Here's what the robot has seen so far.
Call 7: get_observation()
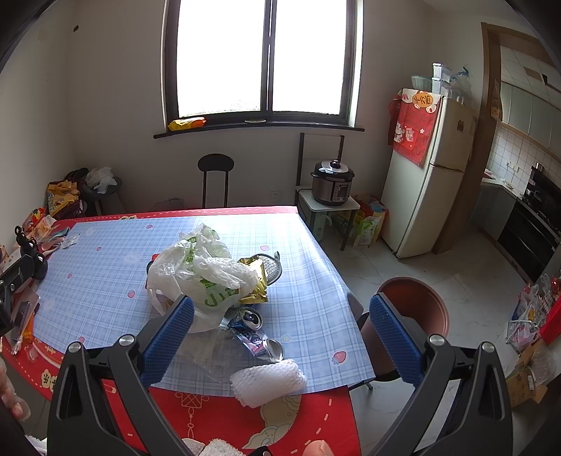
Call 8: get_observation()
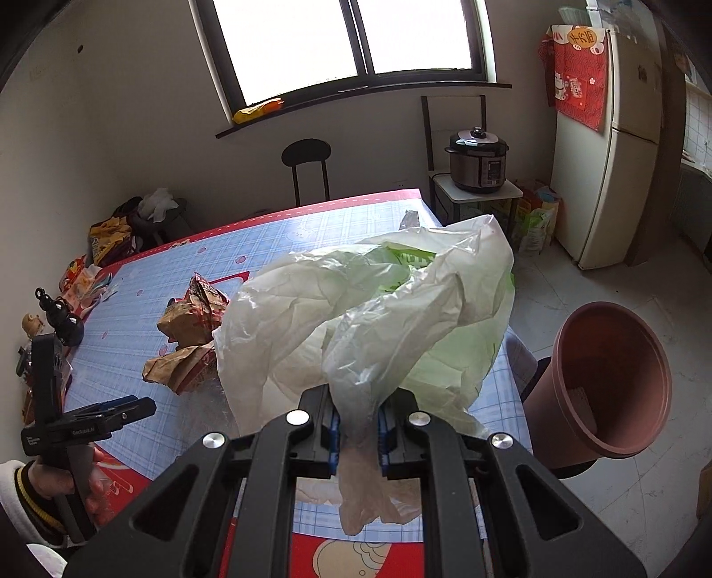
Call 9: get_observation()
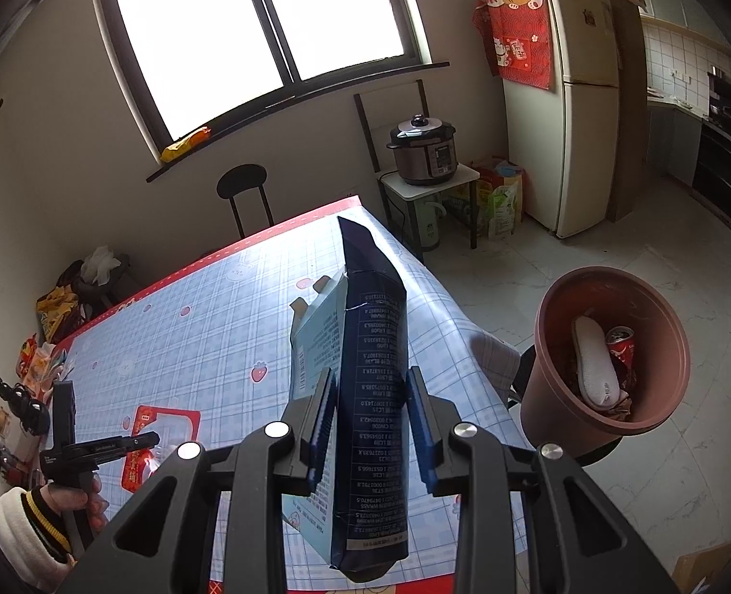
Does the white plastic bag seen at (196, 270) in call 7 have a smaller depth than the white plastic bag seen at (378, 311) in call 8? No.
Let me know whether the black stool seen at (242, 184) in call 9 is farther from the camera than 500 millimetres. Yes.
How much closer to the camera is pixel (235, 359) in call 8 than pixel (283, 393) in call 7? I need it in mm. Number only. 185
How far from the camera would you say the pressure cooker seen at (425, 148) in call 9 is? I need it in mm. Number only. 1040
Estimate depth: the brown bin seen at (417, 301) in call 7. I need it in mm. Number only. 565
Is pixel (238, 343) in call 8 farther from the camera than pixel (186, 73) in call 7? No.
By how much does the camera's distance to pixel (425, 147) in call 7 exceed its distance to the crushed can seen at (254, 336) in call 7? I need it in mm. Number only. 796
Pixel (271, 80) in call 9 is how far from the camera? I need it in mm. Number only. 1094
